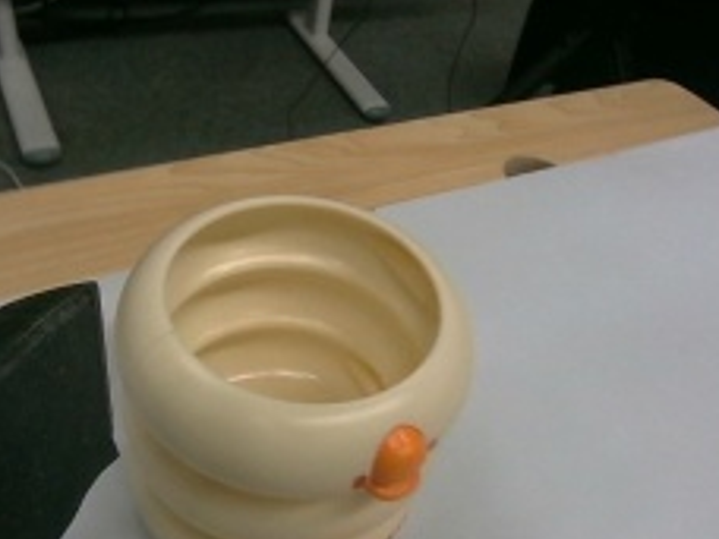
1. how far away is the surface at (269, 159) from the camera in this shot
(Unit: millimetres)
436 millimetres, roughly.
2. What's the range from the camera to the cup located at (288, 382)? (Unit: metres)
About 0.266 metres from the camera.
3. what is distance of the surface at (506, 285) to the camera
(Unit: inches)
About 14.2 inches from the camera.
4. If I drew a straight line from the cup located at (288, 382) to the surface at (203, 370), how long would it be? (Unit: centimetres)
Roughly 9.9 centimetres in a straight line.
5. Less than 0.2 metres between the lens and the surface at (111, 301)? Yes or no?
no
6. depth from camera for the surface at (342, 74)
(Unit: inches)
Looks like 66.1 inches.
